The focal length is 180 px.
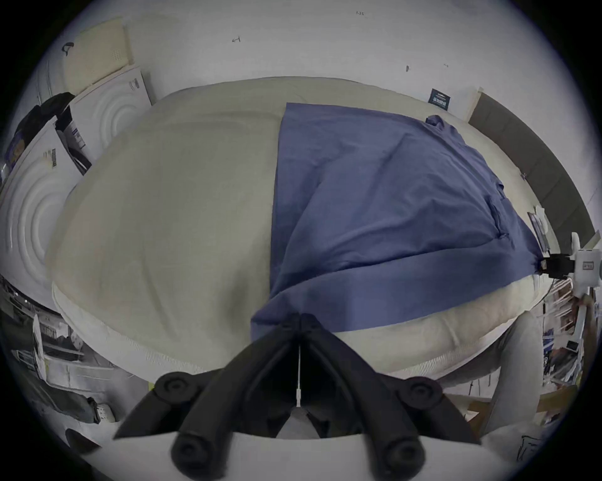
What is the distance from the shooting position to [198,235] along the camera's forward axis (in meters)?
0.185

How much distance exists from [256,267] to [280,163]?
0.151 m

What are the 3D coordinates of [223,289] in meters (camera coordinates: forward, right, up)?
(0.172, -0.082, -0.051)

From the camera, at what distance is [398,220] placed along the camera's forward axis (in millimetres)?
201

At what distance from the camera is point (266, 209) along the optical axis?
0.203m

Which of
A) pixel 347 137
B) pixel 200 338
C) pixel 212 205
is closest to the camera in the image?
pixel 200 338

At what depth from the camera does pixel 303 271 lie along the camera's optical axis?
6.91 inches

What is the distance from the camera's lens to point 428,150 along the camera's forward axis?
289 mm

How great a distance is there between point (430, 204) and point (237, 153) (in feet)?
0.996

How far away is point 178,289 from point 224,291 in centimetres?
6.0

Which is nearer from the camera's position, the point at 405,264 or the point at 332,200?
the point at 405,264

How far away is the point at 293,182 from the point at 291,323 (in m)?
0.179

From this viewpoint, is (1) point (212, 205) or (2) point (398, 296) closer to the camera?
(2) point (398, 296)

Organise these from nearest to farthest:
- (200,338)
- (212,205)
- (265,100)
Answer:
1. (200,338)
2. (212,205)
3. (265,100)

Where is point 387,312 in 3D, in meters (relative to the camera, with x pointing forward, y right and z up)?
(0.158, 0.087, -0.072)

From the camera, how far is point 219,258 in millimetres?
176

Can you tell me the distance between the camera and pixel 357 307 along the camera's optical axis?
0.157 metres

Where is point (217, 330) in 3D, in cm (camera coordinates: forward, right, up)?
(15.8, -8.7, -9.4)

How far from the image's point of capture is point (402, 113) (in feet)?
1.400

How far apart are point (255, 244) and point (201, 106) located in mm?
534

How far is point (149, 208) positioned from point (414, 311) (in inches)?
14.76

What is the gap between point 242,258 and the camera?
17.9 cm

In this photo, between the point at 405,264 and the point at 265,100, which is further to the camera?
the point at 265,100
